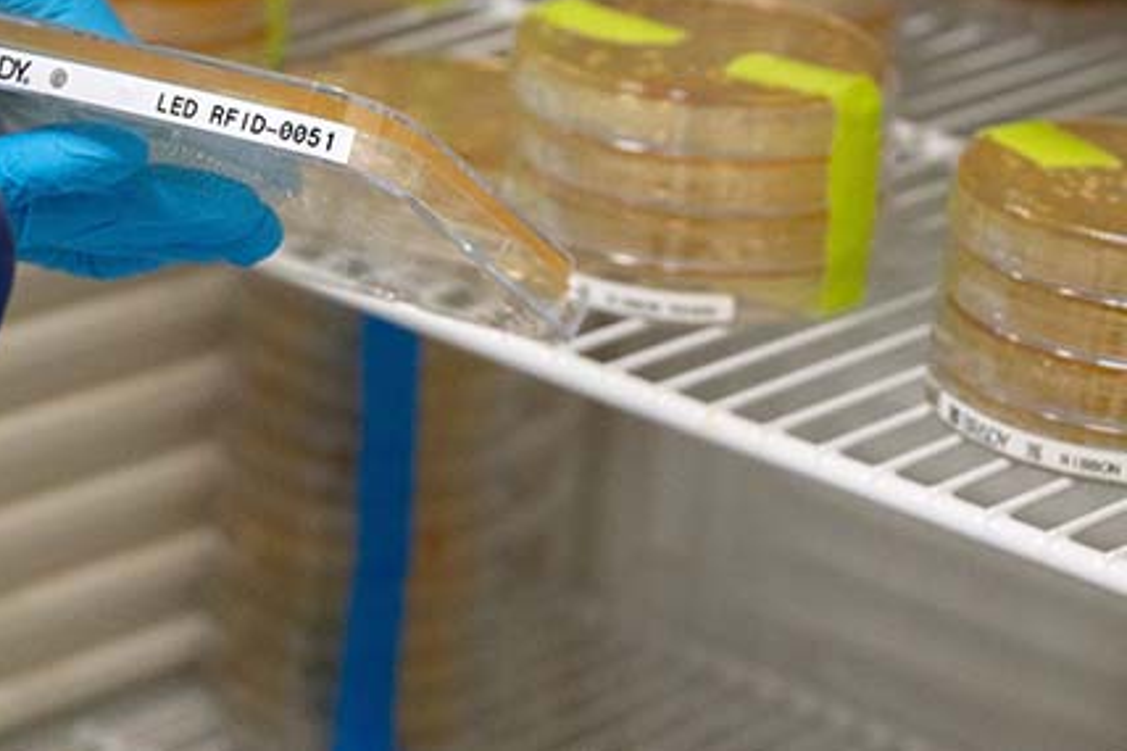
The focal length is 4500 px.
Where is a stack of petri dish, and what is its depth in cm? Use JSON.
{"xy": [701, 151], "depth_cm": 100.8}
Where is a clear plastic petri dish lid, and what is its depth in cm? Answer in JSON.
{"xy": [262, 146], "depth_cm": 85.9}
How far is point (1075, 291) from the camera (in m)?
0.946
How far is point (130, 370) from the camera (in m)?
1.226
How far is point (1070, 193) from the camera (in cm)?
96.7
